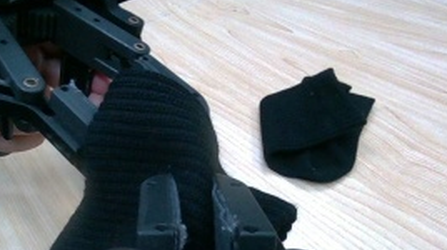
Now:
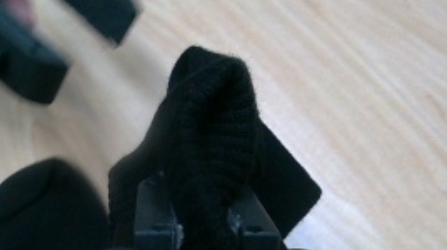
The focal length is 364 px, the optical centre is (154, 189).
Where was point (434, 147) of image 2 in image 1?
[398, 137]
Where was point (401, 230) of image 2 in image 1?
[389, 188]
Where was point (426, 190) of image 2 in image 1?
[399, 163]
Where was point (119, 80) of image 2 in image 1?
hidden
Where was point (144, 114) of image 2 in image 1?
hidden
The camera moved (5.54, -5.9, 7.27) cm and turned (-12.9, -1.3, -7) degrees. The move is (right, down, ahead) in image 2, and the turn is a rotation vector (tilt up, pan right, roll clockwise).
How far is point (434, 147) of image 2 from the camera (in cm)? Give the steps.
Same point in image 1: (398, 137)
Lens distortion: small
Without the rotation = (398, 137) rotated by (12.9, 1.3, 7) degrees = (433, 81)
Parallax in y = 81 − 147 = -66 px
Pixels from centre = 81 − 189 = -108 px
Depth = (focal length × move down − pixels from centre × move ahead) ÷ parallax = (364 × (-5.9) − (-108) × 7.27) ÷ (-66) = (-2147.6 − (-785.16)) ÷ (-66) = -1362.44 ÷ (-66) = 20.6 cm
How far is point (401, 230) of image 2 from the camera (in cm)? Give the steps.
Same point in image 1: (389, 188)
Lens distortion: small
Without the rotation = (389, 188) rotated by (12.9, 1.3, 7) degrees = (409, 135)
Parallax in y = 135 − 230 = -95 px
Pixels from centre = 135 − 189 = -54 px
Depth = (focal length × move down − pixels from centre × move ahead) ÷ parallax = (364 × (-5.9) − (-54) × 7.27) ÷ (-95) = (-2147.6 − (-392.58)) ÷ (-95) = -1755.02 ÷ (-95) = 18.5 cm
